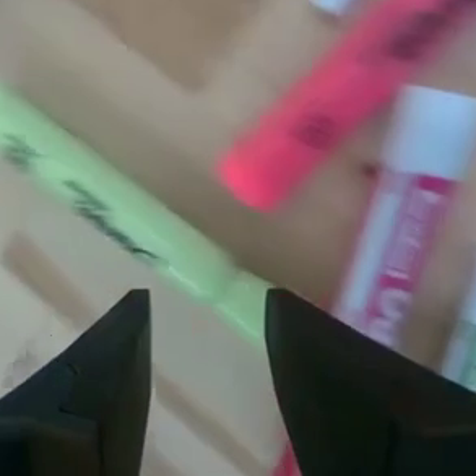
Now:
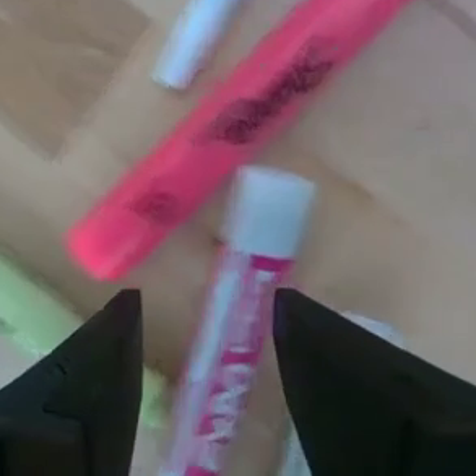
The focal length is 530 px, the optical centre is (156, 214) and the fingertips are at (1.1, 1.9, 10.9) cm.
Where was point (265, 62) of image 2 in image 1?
out of view
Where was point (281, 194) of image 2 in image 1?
[450, 111]
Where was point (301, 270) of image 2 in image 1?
[465, 194]
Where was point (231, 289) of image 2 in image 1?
[393, 213]
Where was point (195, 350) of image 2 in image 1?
[351, 276]
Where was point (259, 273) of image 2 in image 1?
[425, 195]
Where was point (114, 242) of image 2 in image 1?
[268, 168]
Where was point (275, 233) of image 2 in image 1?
[442, 153]
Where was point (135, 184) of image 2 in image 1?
[294, 107]
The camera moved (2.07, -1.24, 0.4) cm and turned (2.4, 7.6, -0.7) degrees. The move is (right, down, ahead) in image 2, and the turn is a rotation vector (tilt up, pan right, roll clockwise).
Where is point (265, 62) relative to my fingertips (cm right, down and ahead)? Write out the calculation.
Match in image 1: out of view, so can't triangulate
Estimated depth ≈ 11.4 cm
Right of the camera = (x − centre x) × depth ÷ focal length = (265 − 156) × 11.4 ÷ 530 = 2.3 cm
Down from the camera = (y − centre y) × depth ÷ focal length = (62 − 214) × 11.4 ÷ 530 = -3.3 cm
From the fingertips = (right, down, depth) − fingertips = (2.3, -3.3, 11.4) − (1.1, 1.9, 10.9) = (1.2, -5.2, 0.5) cm
Between the fingers? no
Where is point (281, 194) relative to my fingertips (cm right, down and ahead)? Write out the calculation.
Match in image 1: (450, 111)
Lens distortion: small
Without the rotation = (450, 111) rotated by (-2.4, -7.6, 0.7) degrees = (363, 142)
Disparity in x = 363 − 281 = 82 px
Pixels from centre = 363 − 156 = 207 px
Depth = (focal length × move right − pixels from centre × move ahead) ÷ disparity = (530 × 2.07 − 207 × 0.4) ÷ 82 = (1097.1 − 82.8) ÷ 82 = 1014.3 ÷ 82 = 12.4 cm
Right of the camera = (x − centre x) × depth ÷ focal length = (281 − 156) × 12.4 ÷ 530 = 2.9 cm
Down from the camera = (y − centre y) × depth ÷ focal length = (194 − 214) × 12.4 ÷ 530 = -0.5 cm
From the fingertips = (right, down, depth) − fingertips = (2.9, -0.5, 12.4) − (1.1, 1.9, 10.9) = (1.8, -2.4, 1.5) cm
Between the fingers? no
